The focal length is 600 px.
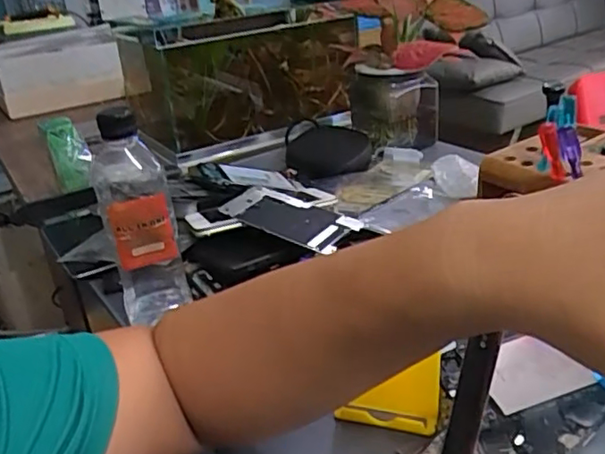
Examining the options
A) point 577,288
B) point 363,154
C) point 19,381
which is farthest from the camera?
point 363,154

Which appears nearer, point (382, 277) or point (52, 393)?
point (382, 277)

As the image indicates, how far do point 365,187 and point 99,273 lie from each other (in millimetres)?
314

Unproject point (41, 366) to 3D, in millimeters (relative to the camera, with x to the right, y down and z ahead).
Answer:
(-135, 72, 310)

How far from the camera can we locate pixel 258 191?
645 mm

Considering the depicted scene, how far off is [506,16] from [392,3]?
1.893 m

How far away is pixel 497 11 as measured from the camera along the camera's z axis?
2.507 meters

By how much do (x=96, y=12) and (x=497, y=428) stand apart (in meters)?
1.719

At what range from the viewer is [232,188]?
665 mm

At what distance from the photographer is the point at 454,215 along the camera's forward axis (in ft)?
0.812

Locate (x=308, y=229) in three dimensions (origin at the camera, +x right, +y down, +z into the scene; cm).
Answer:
(0.6, 0.2, 58.1)

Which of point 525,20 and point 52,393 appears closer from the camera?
point 52,393

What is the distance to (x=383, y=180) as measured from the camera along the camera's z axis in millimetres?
736

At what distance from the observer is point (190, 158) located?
0.931m

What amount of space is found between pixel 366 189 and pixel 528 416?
1.192ft

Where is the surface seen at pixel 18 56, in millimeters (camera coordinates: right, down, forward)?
(-630, -377, 1325)

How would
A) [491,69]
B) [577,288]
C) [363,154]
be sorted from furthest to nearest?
[491,69], [363,154], [577,288]

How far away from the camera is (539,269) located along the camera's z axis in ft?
0.676

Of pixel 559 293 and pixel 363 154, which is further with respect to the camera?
pixel 363 154

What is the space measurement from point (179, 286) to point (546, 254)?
1.380ft

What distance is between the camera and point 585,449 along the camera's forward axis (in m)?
0.374

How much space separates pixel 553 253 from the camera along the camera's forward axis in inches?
8.09

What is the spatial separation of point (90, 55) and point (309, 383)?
50.39 inches
